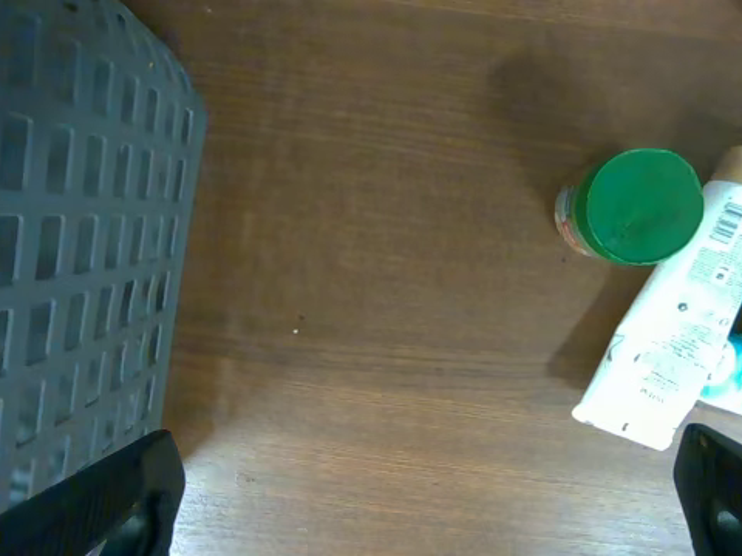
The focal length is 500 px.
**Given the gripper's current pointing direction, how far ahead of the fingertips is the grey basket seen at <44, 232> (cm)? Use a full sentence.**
Measured along the approach axis, the fingertips are short of the grey basket seen at <44, 232> by 12.4 cm.

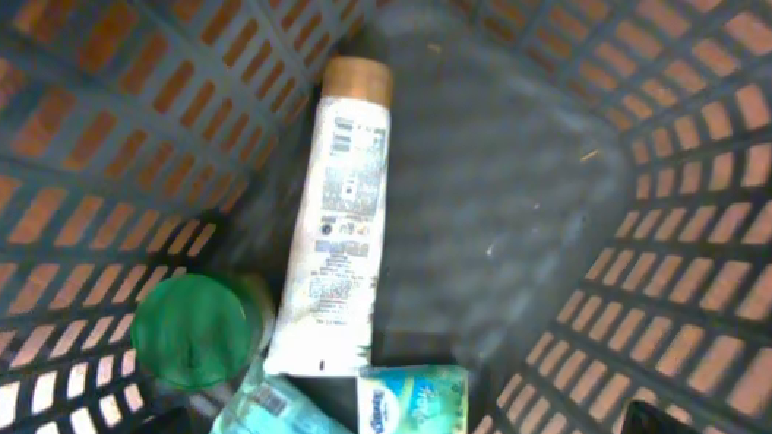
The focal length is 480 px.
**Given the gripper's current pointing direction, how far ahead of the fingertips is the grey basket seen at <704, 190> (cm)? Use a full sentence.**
Measured along the approach axis, the fingertips are short of the grey basket seen at <704, 190> by 18.7 cm.

